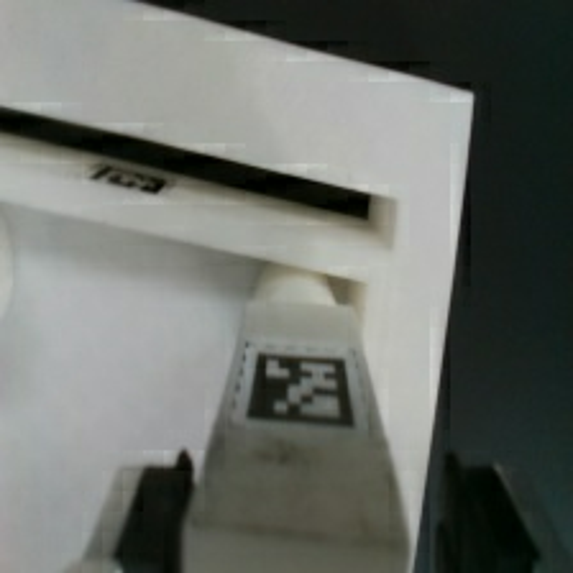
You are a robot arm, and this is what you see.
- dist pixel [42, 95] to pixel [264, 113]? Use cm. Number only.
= 6.1
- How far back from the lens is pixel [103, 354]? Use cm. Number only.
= 14.8
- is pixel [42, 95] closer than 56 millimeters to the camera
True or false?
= false
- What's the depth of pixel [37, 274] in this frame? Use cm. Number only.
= 14.2
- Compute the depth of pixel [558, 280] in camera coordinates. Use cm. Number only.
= 16.1
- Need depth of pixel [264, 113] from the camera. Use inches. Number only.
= 4.6
